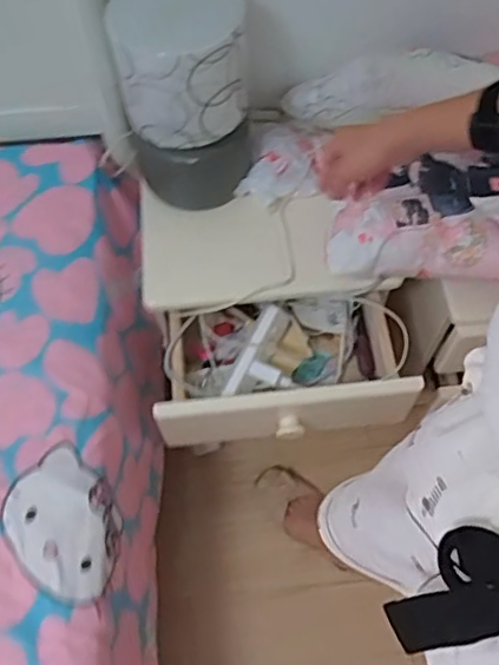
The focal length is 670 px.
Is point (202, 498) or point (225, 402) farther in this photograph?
point (202, 498)

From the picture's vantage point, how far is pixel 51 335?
1.026 m

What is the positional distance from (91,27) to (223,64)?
428 mm

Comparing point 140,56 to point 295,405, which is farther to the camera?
point 295,405

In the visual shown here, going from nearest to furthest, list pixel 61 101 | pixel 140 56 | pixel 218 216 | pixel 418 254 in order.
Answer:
1. pixel 140 56
2. pixel 418 254
3. pixel 218 216
4. pixel 61 101

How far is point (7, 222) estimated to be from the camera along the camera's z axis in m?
1.111

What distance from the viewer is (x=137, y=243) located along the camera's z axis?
1.255 m

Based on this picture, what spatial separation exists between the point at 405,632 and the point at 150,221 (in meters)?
0.851

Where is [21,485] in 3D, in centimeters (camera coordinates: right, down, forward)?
(-30.6, 20.2, 92.6)

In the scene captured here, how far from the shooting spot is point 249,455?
1449 mm

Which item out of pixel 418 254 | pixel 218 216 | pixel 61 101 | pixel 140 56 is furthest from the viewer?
pixel 61 101

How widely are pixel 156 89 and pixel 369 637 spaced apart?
105.7cm

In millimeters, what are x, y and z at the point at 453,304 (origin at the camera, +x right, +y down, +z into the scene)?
(328, -47, 1092)

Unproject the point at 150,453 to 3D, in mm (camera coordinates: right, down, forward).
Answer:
(-178, 212, 1228)

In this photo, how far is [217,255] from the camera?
115.3 centimetres

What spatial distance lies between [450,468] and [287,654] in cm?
98.9

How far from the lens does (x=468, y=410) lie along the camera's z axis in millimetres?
506

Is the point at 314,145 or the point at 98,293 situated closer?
the point at 98,293

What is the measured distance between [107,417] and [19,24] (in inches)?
27.66

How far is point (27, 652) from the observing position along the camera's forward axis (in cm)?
84.1

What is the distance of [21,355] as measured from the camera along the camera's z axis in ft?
3.282

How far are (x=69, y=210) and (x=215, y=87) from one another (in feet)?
1.218

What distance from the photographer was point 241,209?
3.927ft
